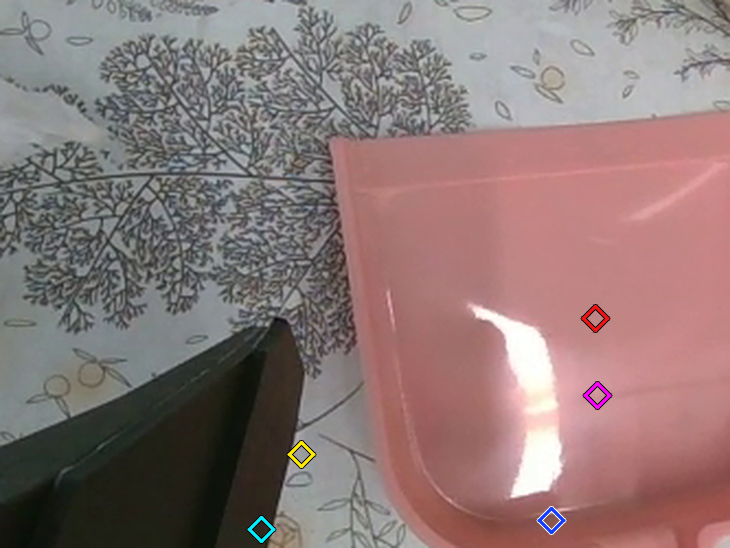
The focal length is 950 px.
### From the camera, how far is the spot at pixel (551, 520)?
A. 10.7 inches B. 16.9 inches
A.

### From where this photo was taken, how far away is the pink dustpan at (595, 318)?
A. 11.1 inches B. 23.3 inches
A.

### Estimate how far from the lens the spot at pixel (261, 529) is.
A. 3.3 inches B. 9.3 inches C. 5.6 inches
C.

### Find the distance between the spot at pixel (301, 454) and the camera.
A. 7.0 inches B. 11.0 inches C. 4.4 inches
B.

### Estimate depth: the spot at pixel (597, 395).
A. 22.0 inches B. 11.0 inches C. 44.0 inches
B.

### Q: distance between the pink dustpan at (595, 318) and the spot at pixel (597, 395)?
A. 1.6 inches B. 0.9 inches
B.

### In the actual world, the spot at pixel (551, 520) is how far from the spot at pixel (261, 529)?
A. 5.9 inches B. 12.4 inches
A.

